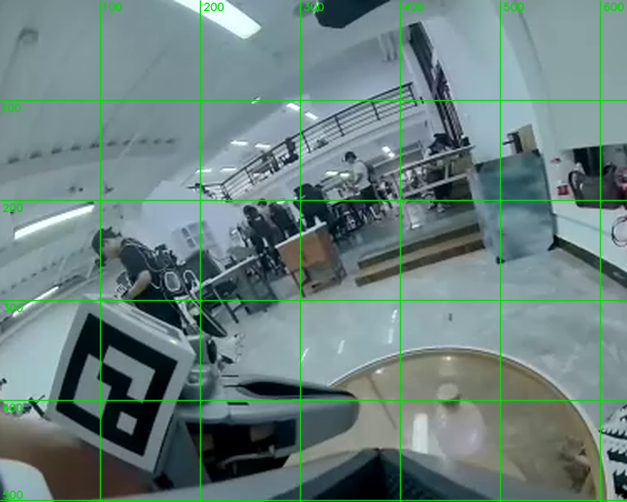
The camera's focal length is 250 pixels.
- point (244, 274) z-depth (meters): 3.73
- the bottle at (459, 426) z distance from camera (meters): 0.23
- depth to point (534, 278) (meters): 1.21
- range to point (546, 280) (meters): 1.12
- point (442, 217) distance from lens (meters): 3.07
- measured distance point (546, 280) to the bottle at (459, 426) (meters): 1.52
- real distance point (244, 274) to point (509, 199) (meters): 3.35
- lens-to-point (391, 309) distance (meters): 1.79
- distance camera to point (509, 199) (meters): 1.52
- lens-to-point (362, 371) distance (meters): 0.55
